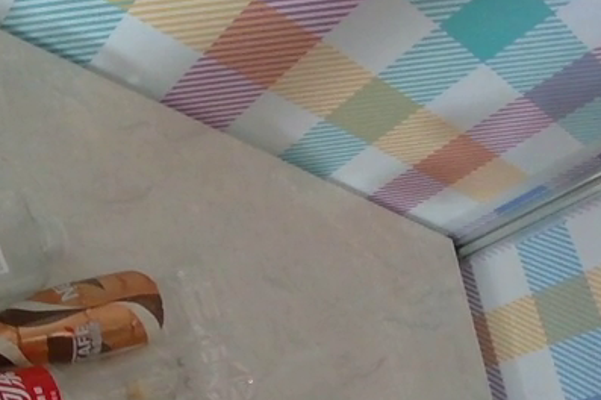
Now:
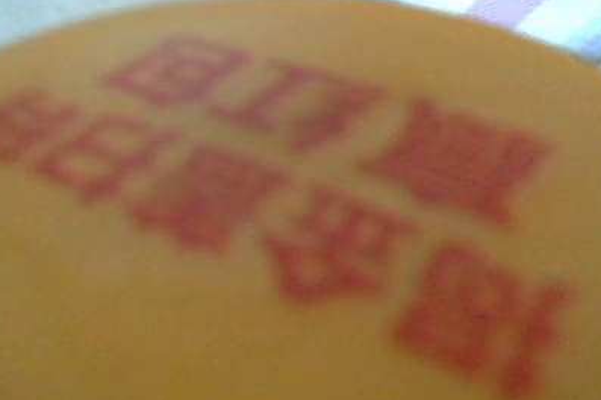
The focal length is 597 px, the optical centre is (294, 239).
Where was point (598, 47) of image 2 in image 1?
[471, 231]
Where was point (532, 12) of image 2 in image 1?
[427, 199]
